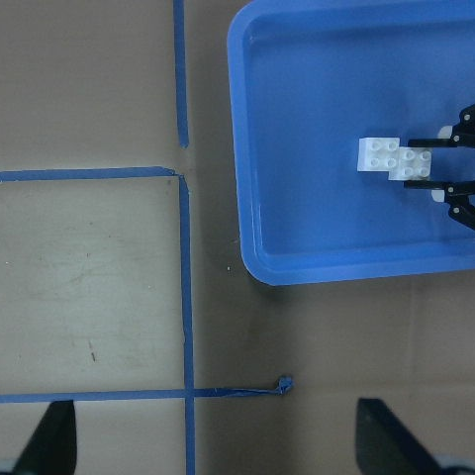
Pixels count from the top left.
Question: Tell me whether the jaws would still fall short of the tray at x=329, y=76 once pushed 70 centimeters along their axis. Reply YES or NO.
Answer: NO

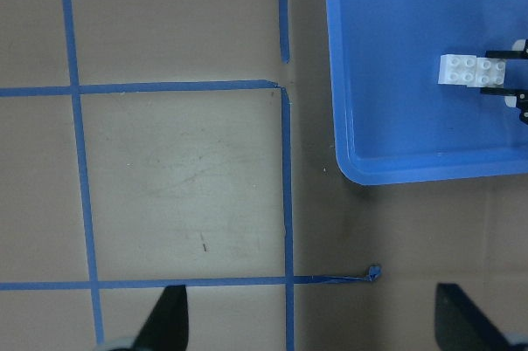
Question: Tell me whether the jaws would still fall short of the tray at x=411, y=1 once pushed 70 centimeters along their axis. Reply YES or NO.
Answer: NO

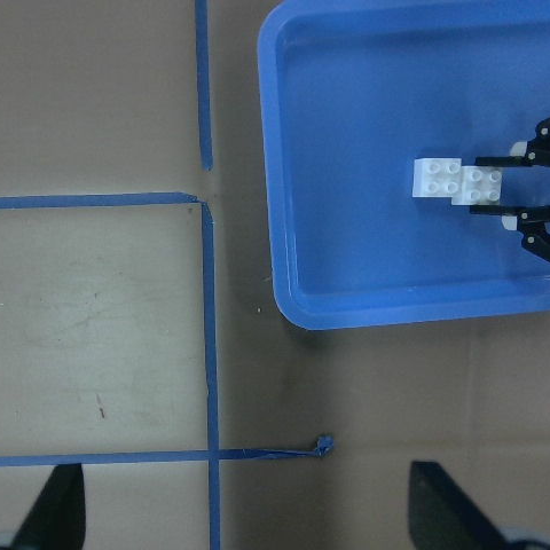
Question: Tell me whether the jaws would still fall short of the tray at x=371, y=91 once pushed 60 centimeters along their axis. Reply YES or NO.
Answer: NO

